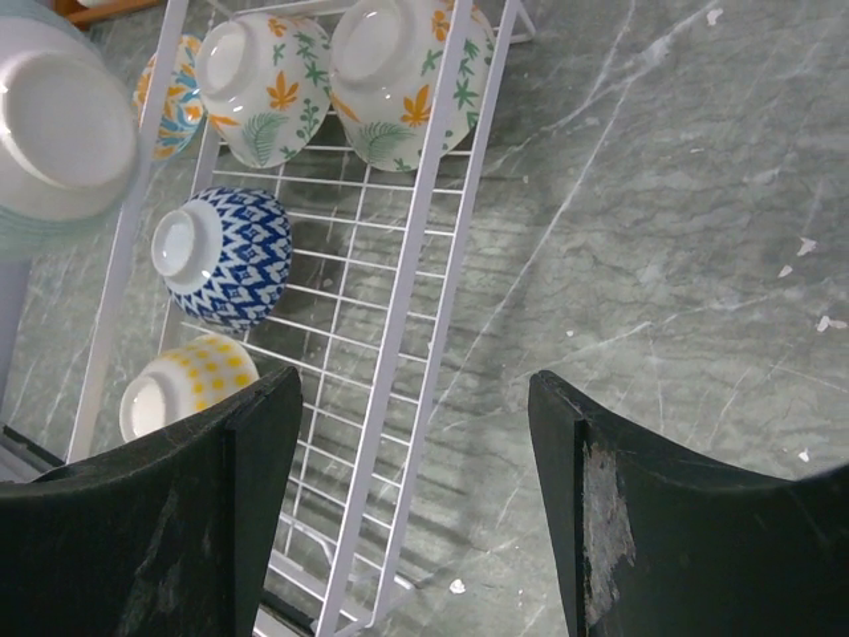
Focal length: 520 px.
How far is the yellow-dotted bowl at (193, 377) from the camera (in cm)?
36.8
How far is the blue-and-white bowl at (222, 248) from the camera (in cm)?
36.9
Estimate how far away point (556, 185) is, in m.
0.339
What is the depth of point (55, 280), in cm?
64.2
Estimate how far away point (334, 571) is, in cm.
26.6
